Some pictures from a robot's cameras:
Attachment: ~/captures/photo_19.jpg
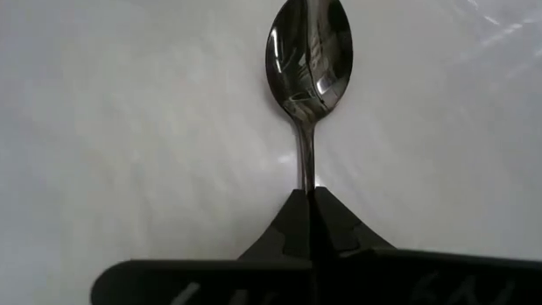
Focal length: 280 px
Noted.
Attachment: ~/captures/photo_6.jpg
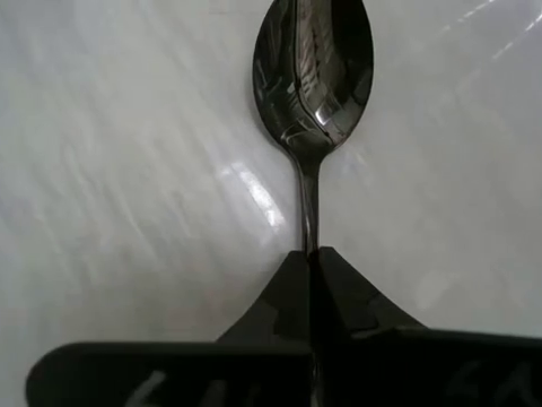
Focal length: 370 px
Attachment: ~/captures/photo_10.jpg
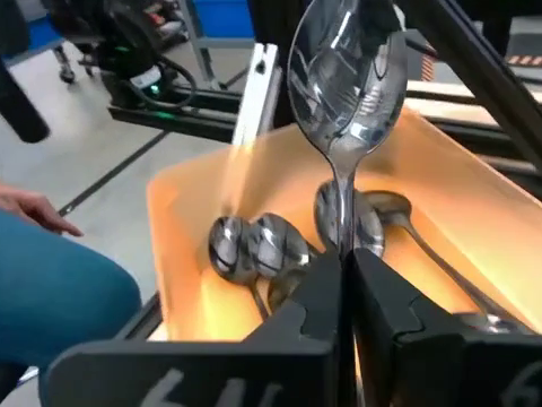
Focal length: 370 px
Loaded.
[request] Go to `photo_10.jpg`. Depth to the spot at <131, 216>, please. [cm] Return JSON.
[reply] {"estimate_cm": 156}
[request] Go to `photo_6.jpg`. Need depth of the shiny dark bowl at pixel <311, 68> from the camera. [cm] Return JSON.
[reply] {"estimate_cm": 10}
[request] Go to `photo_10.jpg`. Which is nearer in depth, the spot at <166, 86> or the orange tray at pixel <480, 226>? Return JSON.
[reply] {"estimate": "orange tray at pixel <480, 226>"}
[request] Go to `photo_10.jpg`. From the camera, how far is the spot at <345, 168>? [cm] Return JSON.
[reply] {"estimate_cm": 10}
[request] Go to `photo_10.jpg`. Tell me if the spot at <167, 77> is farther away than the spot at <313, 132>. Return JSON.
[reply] {"estimate": true}
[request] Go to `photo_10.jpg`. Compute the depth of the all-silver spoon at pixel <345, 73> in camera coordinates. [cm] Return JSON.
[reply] {"estimate_cm": 10}
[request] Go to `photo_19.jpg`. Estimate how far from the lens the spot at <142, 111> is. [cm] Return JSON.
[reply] {"estimate_cm": 12}
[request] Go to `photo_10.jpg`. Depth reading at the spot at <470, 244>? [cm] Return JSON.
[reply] {"estimate_cm": 23}
